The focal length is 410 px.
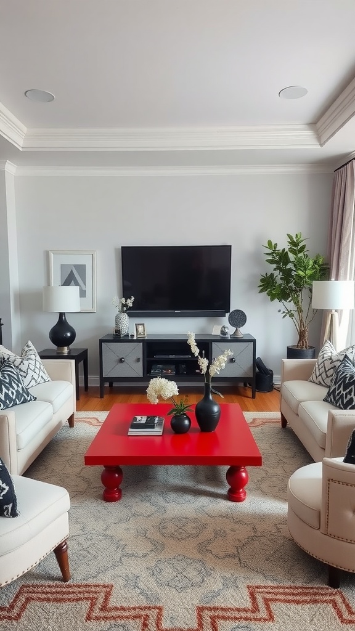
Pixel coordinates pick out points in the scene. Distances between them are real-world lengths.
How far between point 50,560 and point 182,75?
3.13 metres

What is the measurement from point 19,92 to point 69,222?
172 centimetres

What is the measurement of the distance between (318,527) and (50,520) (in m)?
1.10

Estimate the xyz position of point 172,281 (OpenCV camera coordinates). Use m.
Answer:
(-0.05, -0.39, 4.75)

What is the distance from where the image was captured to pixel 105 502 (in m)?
2.35

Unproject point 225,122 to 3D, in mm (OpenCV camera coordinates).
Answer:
(450, -1819, 3818)

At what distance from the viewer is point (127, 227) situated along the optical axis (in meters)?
4.77

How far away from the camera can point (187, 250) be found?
472 cm

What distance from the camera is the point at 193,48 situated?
8.55ft

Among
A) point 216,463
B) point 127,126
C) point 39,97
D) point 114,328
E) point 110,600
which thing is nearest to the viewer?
point 110,600

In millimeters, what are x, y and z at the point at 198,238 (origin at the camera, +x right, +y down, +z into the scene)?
(250, -910, 4770)

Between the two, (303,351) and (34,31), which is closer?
(34,31)

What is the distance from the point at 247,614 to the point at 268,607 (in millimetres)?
93

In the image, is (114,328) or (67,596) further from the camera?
(114,328)

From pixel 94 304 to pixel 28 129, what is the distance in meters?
1.95

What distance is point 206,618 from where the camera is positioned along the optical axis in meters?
1.54

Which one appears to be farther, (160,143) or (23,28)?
(160,143)

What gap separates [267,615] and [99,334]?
3689mm

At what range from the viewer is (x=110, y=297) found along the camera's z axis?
4840 millimetres

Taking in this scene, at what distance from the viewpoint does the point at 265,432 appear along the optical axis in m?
3.42

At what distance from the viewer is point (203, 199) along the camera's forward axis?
15.5ft

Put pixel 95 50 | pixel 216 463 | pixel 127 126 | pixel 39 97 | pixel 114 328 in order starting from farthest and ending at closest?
pixel 114 328 → pixel 127 126 → pixel 39 97 → pixel 95 50 → pixel 216 463

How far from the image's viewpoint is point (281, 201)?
4.73 metres
